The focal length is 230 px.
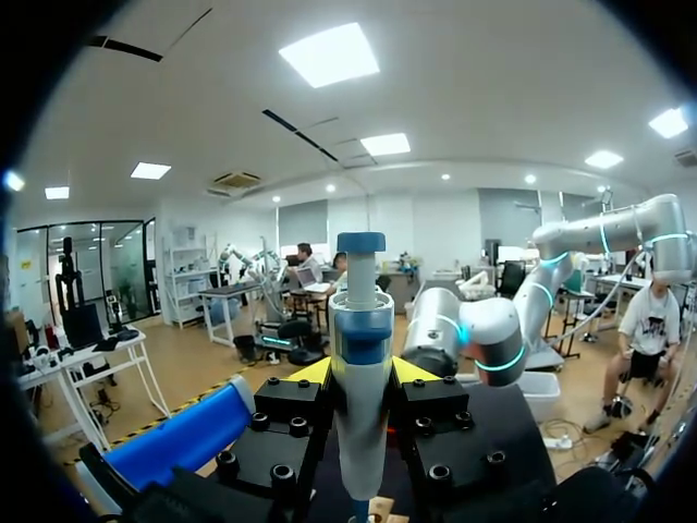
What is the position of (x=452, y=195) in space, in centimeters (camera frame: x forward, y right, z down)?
(484.2, 215.7, -176.2)

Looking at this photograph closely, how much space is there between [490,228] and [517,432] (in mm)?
5253

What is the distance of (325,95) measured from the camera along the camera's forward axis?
64.59 inches

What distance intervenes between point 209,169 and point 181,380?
9.723ft

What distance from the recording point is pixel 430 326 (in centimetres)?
34.9

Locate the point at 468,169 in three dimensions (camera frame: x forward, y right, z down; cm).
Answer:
(345.6, 192.8, -180.0)

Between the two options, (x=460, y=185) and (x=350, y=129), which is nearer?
(x=350, y=129)

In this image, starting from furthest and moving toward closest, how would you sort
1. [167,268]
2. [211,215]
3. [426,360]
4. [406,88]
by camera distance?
[211,215]
[167,268]
[406,88]
[426,360]

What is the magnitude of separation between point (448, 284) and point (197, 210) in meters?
4.957

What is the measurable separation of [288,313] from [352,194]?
11.397 feet

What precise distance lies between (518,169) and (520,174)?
35.2 centimetres

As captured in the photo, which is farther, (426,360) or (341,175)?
(341,175)

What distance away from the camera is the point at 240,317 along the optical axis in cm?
405.2

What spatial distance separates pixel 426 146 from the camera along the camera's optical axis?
9.562ft

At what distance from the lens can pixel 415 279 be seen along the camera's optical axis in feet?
14.033

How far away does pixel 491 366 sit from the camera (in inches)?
13.12

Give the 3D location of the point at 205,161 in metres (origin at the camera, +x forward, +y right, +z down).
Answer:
(2.470, -2.182, -1.561)

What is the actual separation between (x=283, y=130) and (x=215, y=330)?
127.67 inches

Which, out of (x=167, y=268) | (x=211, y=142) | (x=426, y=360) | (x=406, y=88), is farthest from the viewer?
(x=167, y=268)

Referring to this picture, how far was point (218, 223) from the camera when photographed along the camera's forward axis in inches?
179.47

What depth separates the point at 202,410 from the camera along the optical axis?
19.4 centimetres

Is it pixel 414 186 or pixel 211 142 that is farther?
pixel 414 186

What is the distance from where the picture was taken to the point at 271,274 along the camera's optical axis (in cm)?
300.0
